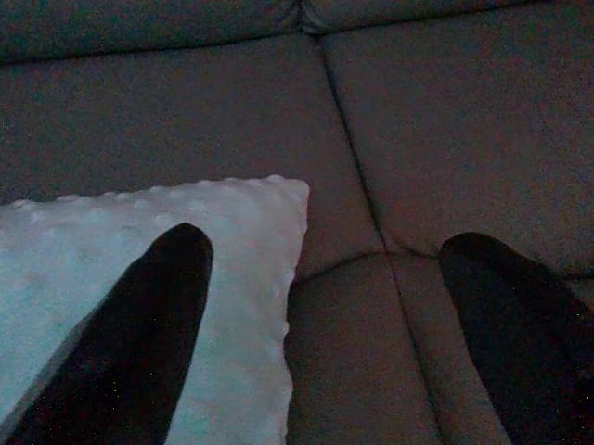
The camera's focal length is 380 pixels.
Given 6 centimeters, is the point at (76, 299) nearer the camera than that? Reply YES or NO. NO
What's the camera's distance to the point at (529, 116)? 0.360 meters
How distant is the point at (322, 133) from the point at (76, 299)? 0.271 meters
